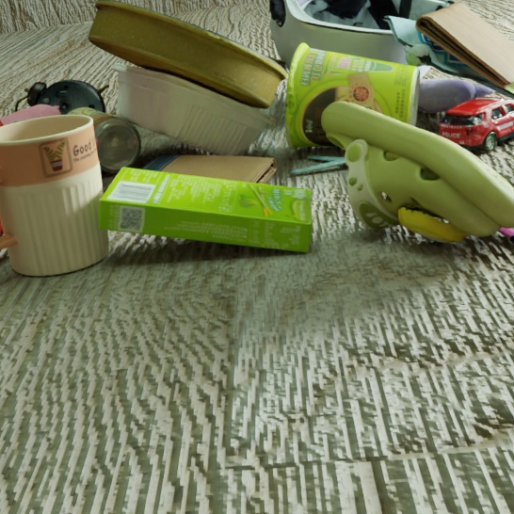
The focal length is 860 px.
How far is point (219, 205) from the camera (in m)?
0.650
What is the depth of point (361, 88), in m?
0.824
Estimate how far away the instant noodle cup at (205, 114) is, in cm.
92.1
